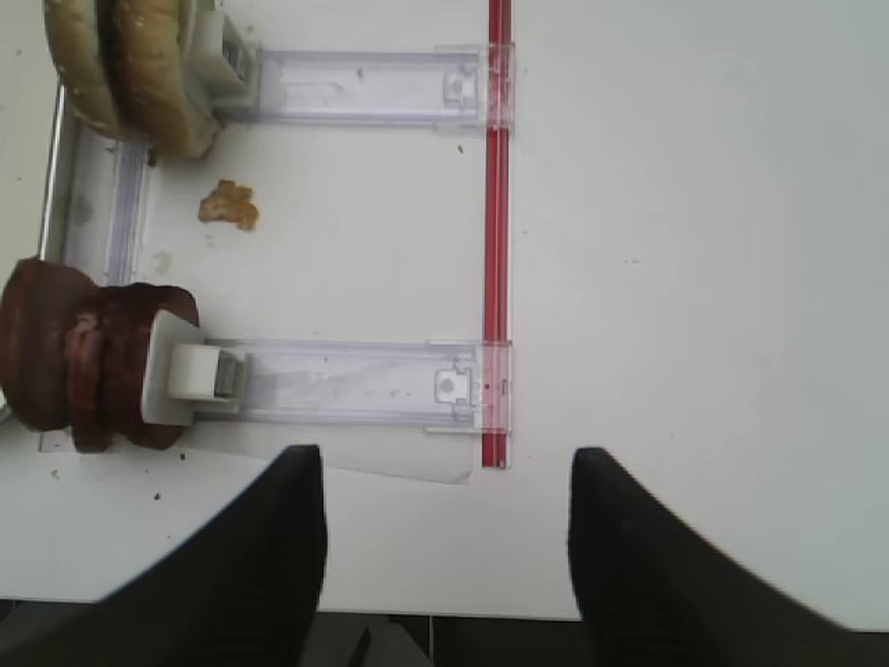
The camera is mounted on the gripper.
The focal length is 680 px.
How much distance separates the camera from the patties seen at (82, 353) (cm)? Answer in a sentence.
The estimated depth of the patties seen at (82, 353) from the camera is 23.2 cm.
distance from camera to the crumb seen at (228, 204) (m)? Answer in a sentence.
The camera sees the crumb seen at (228, 204) at a depth of 0.302 m.
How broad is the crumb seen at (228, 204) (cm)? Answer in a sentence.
The crumb seen at (228, 204) has a width of 2.4 cm.
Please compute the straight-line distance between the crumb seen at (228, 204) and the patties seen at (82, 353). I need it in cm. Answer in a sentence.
Taking depth into account, the crumb seen at (228, 204) and the patties seen at (82, 353) are 9.7 cm apart.
